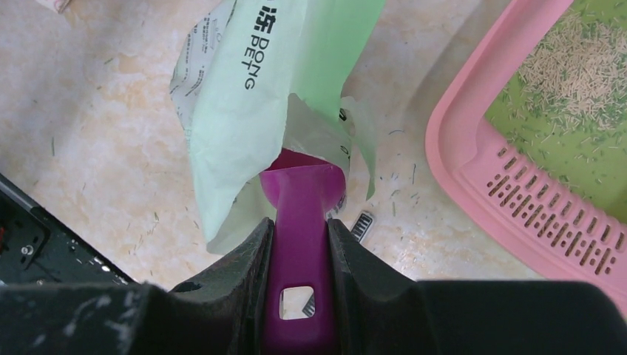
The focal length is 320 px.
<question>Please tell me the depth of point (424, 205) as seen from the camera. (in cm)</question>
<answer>It's about 38cm away.</answer>
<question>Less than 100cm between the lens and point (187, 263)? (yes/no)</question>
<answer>Yes.</answer>
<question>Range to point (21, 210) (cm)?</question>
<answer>Point (21, 210) sits about 46cm away.</answer>
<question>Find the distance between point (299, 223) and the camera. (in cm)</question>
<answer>13cm.</answer>
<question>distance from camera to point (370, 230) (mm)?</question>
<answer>Somewhere near 393mm.</answer>
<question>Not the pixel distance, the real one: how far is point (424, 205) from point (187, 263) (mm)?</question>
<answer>Roughly 317mm.</answer>
